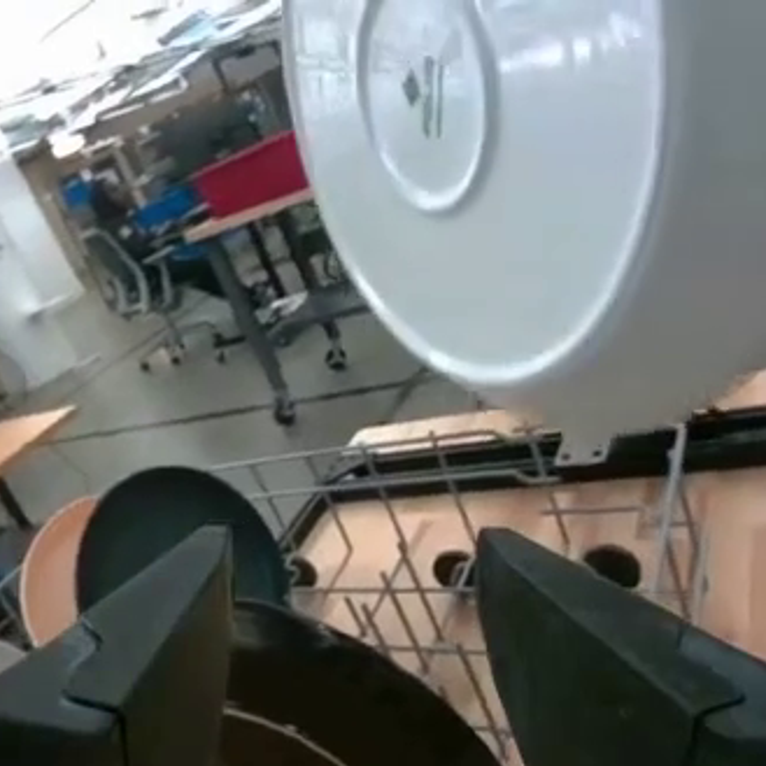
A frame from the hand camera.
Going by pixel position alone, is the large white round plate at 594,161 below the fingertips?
no
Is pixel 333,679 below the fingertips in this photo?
yes
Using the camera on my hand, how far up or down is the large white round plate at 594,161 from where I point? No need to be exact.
up by 5 cm
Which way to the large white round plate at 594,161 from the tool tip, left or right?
right
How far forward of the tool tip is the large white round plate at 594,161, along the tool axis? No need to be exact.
10 cm
